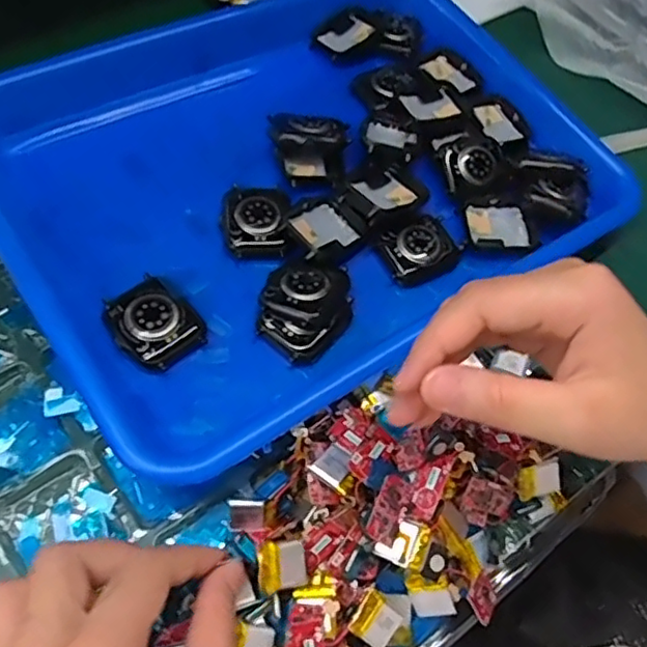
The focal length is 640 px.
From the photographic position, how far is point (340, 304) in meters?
0.322

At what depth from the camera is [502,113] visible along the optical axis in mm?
416

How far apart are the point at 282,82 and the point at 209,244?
0.414 ft

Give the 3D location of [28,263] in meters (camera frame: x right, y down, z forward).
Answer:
(-0.132, -0.027, 0.299)

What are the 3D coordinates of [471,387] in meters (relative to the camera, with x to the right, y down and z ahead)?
(0.051, 0.022, 0.221)

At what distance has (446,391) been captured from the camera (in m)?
0.223

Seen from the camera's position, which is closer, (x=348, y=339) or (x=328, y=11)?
(x=348, y=339)

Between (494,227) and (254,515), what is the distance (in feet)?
0.694

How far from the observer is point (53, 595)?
0.709ft

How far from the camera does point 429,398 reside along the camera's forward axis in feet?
0.738

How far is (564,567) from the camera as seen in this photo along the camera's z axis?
1.336 feet

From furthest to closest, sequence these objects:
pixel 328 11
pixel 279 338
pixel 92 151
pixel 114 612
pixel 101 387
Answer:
pixel 328 11
pixel 92 151
pixel 279 338
pixel 101 387
pixel 114 612

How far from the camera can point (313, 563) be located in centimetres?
27.5

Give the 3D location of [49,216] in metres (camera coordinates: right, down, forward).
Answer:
(-0.138, -0.054, 0.337)

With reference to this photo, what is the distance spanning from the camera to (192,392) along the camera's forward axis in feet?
0.988

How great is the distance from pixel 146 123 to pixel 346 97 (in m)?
0.121

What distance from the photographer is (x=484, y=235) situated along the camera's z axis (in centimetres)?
36.6

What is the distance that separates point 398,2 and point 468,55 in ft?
0.203

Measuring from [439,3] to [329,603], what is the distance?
38.3 centimetres

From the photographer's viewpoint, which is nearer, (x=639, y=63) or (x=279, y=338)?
(x=279, y=338)

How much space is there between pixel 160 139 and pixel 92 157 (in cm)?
3.8

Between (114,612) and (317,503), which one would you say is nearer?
(114,612)

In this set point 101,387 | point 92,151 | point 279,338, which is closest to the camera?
point 101,387
